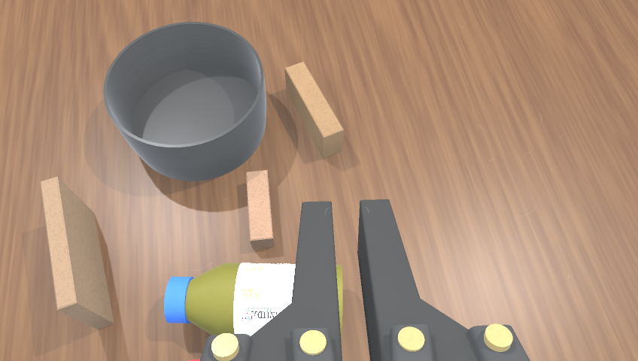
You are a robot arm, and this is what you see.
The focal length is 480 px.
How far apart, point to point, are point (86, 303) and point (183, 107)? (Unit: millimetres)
183 mm

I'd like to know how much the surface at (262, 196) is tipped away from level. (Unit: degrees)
0°

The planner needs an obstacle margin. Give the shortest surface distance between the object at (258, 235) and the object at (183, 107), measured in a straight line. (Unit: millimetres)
14 mm

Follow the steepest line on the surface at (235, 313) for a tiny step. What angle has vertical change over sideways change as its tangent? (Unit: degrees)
31°

